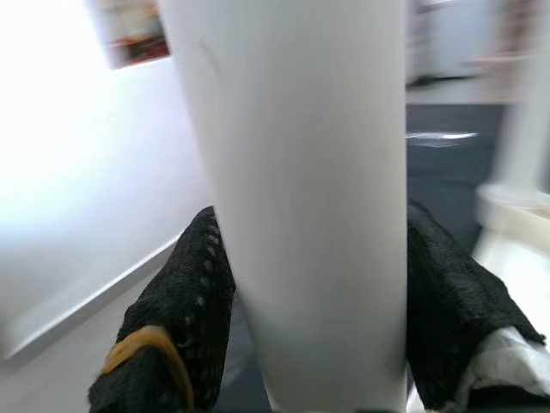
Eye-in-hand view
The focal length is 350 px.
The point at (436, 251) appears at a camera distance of 6.5 cm.
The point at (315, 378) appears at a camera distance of 6.6 cm.
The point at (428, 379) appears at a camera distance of 6.5 cm.
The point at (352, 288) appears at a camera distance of 5.8 cm.
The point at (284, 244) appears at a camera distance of 5.6 cm.
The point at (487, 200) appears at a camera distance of 37.1 cm.
